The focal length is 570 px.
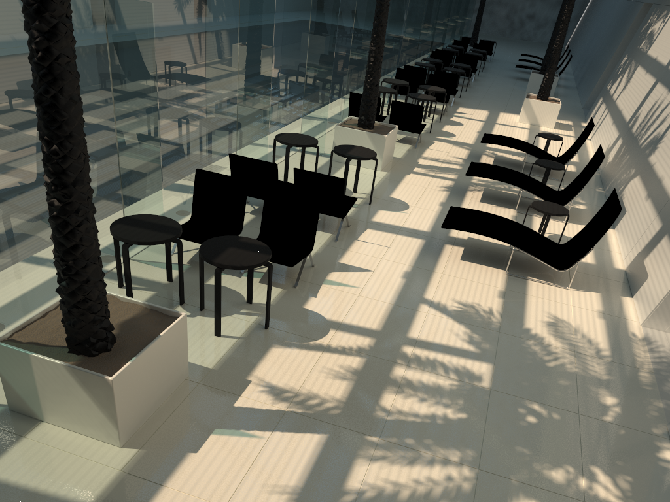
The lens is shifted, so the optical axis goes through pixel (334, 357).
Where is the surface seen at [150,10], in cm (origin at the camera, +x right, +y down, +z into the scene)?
(-166, -312, 513)

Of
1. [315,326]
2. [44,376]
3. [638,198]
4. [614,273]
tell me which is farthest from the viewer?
[638,198]

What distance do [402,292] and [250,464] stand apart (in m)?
3.34

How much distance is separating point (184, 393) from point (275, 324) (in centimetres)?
141

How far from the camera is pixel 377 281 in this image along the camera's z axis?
7.00 m

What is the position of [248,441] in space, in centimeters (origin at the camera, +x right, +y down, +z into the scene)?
(-67, 66, 447)

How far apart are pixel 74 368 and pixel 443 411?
301cm

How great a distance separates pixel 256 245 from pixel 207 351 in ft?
3.81

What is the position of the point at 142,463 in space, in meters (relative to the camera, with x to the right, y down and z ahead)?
(-1.40, 0.78, 4.15)

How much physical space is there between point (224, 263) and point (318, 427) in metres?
1.76

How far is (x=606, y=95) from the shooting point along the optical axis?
642 inches

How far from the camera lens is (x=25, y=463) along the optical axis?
13.2 feet

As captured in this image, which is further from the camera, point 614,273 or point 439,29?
point 439,29

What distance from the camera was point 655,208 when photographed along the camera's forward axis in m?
8.26

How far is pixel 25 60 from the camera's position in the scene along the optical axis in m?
4.58

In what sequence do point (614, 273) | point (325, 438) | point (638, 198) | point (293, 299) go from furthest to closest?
1. point (638, 198)
2. point (614, 273)
3. point (293, 299)
4. point (325, 438)

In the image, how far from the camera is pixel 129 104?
5658mm

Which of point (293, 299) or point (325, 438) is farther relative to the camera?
point (293, 299)

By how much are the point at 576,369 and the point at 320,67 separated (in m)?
7.47

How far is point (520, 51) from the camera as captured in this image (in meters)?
33.6

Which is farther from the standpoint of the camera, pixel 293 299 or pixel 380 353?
pixel 293 299

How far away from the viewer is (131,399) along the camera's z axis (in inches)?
166

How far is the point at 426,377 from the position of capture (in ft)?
17.9
